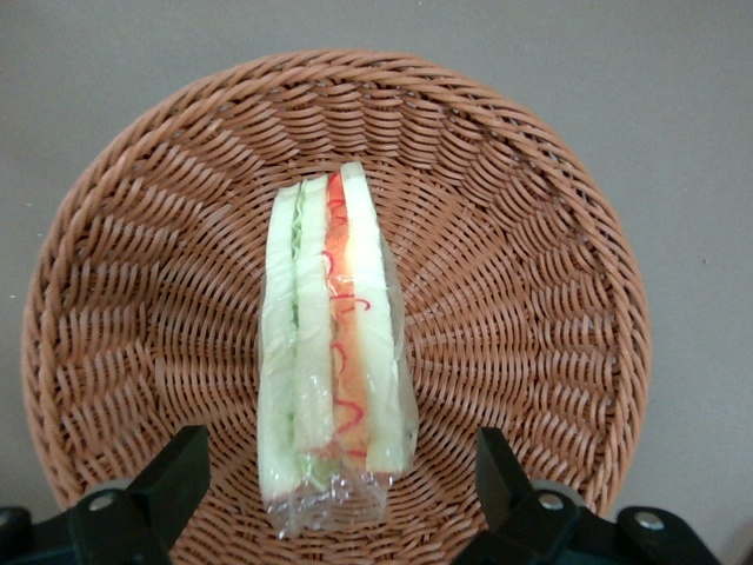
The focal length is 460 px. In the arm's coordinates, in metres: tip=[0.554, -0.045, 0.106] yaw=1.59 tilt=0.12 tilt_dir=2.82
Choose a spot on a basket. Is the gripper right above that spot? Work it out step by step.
Basket: pixel (531, 270)
Spot straight below the gripper: (345, 434)
Offset right in the picture ≈ 0.100 m
Offset up in the picture ≈ 0.057 m
Picture right, in the arm's axes = (cos(yaw), sin(yaw)) = (cos(1.59), sin(1.59)) = (-0.019, 1.000)
Picture up, in the arm's axes = (-sin(yaw), cos(yaw)) = (-1.000, -0.019)
Move = offset right × picture right + offset up × picture up = 0.100 × (-0.019, 1.000) + 0.057 × (-1.000, -0.019) = (-0.059, 0.099) m
New position = tip + move = (0.554, -0.045) + (-0.059, 0.099) = (0.495, 0.054) m
Distance to move = √((-0.059)² + 0.099²) = 0.115 m
Lined up (within 0.02 m)? 0.115 ≥ 0.02, so no
